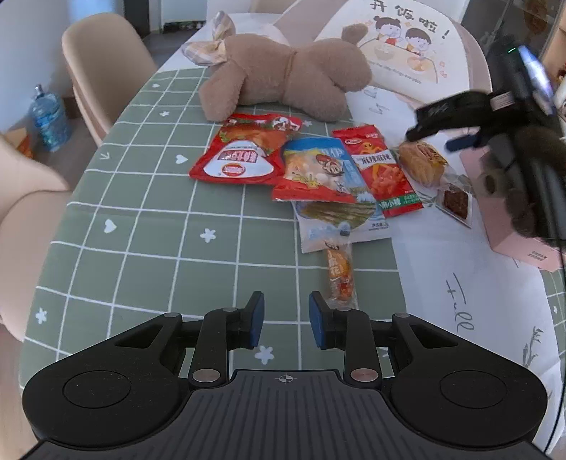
The difference in camera distance, point (x=284, y=271) minus point (x=156, y=427), is 18 centimetres.
Point (x=156, y=427) lies at a distance from point (x=284, y=271) of about 19 centimetres.
Comparing how far point (x=235, y=340) and point (x=280, y=37) are from the camera, the farther is point (x=280, y=37).
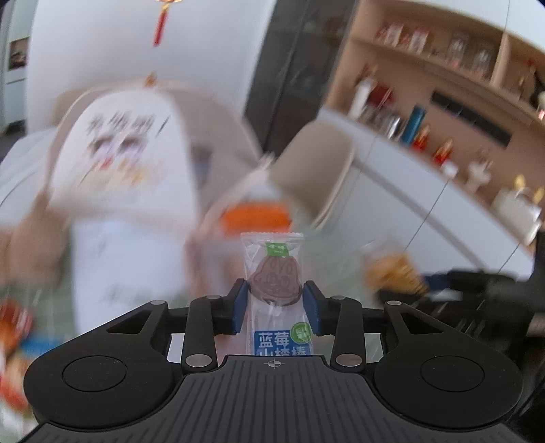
The difference in camera distance, point (x=407, y=87) minus point (x=180, y=306), is 78 centimetres.
Point (x=251, y=182) lies at a distance from point (x=340, y=256) of about 32 centimetres.
Comparing how far point (x=358, y=333) and point (x=340, y=256) are from the camera, the farther is point (x=340, y=256).
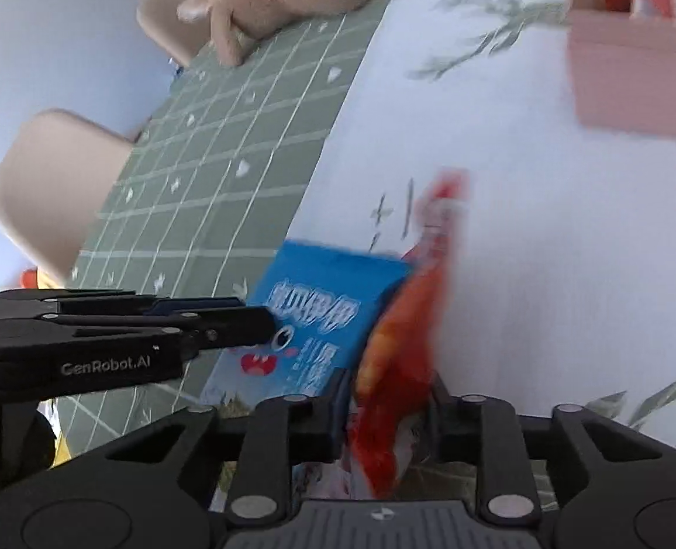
The difference in camera distance, point (x=622, y=17) minus point (x=483, y=468), is 6 centimetres.
Point (x=622, y=17) lies at a distance from point (x=121, y=110) of about 225 centimetres.
Comparing how far point (x=74, y=223) and point (x=462, y=435) are from the camera, the farther is point (x=74, y=223).
